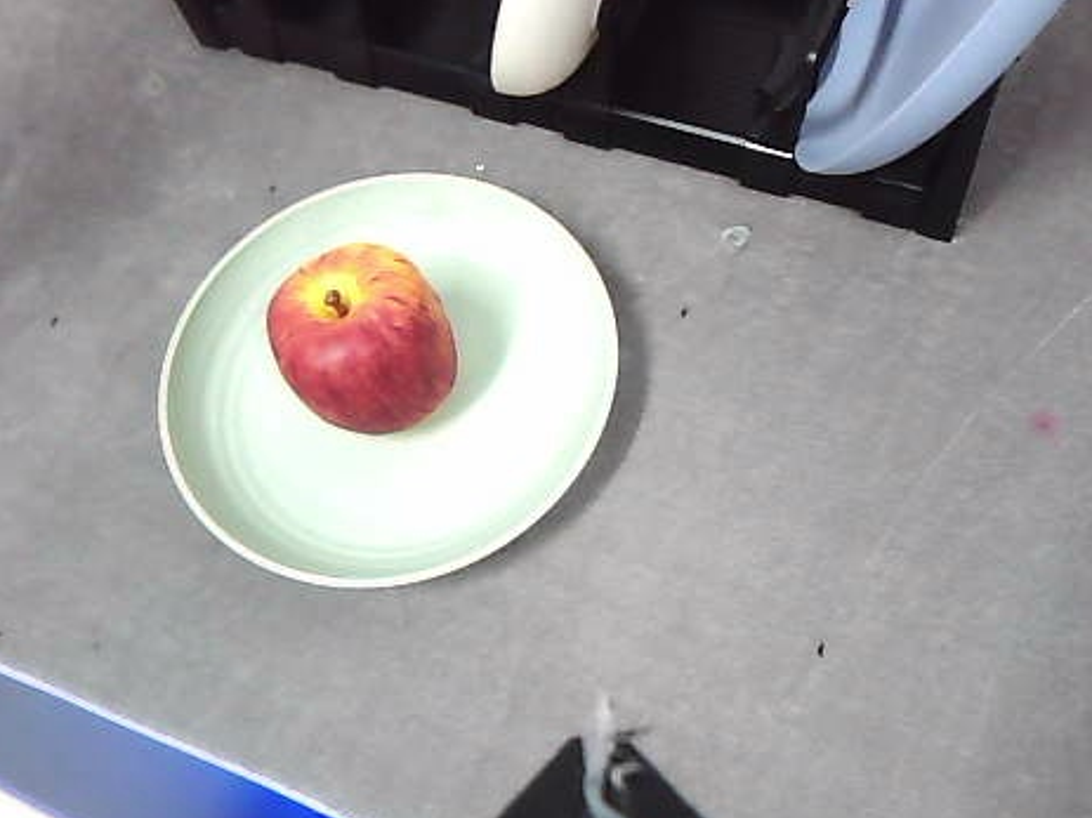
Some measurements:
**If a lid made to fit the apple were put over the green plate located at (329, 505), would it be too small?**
yes

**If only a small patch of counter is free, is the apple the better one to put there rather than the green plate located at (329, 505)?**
yes

